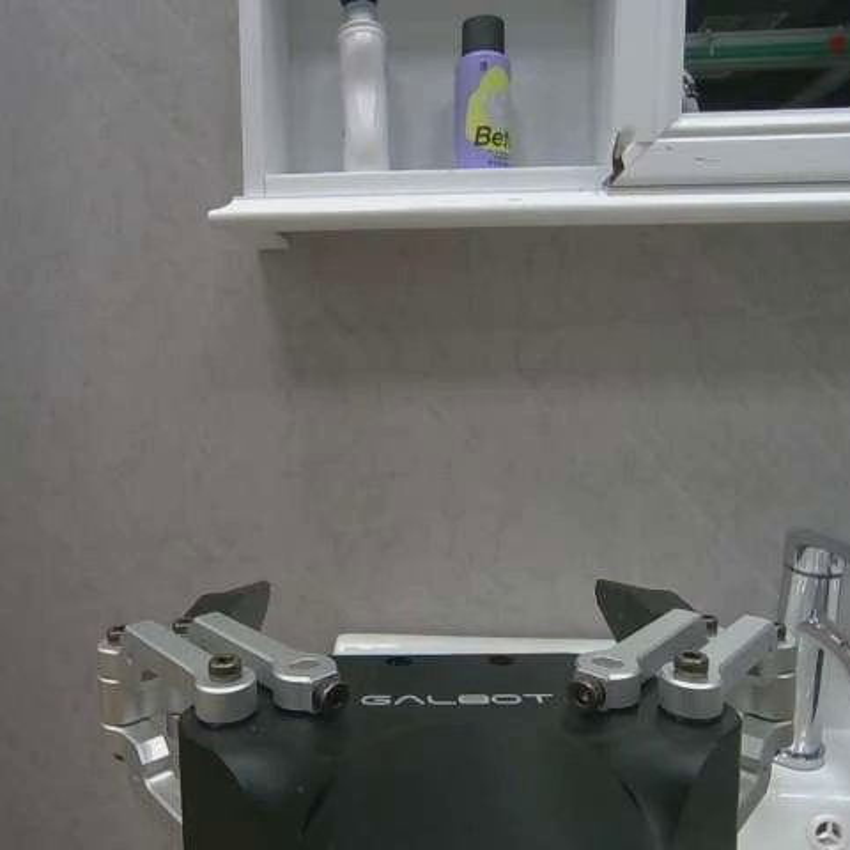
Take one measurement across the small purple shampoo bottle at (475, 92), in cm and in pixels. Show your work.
True size ≈ 4.1 cm
Opposite edges: (455, 92), (509, 92)
Size in pixels = 509 − 455 = 54 px
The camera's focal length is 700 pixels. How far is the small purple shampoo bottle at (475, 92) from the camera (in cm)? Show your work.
Distance = focal length × true size / size in pixels = 700 × 4.1 / 54 = 53.1 cm
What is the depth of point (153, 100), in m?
0.63
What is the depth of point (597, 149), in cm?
55.8
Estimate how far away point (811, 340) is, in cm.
59.9
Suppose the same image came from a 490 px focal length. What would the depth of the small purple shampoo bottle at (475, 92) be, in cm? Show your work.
Distance = focal length × true size / size in pixels = 490 × 4.1 / 54 = 37.2 cm
